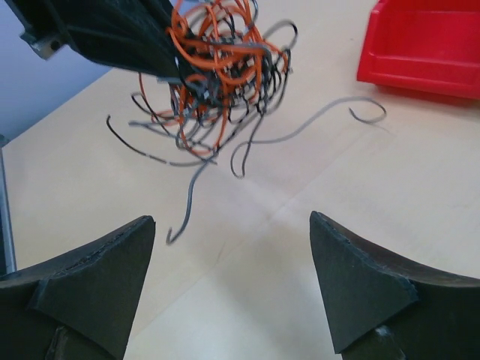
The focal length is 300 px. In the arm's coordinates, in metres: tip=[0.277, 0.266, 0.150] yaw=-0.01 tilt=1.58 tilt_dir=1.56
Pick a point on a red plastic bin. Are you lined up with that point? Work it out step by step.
Red plastic bin: at (422, 44)
Going straight down, the gripper lands at: (283, 301)
Offset right in the image ≈ 0.201 m
Offset up in the image ≈ 0.270 m
Image right, in the arm's axes = (cos(yaw), sin(yaw)) = (cos(-0.01), sin(-0.01)) = (1.000, -0.010)
Image up, in the arm's axes = (-sin(yaw), cos(yaw)) = (0.010, 1.000)
Move = offset right * image right + offset up * image up = 0.201 * (1.000, -0.010) + 0.270 * (0.010, 1.000) = (0.204, 0.268) m
Goal = tip + move = (0.277, 0.266) + (0.204, 0.268) = (0.481, 0.534) m
Distance to move = sqrt(0.204^2 + 0.268^2) = 0.337 m
Lined up (within 0.02 m)? 0.337 >= 0.02, so no
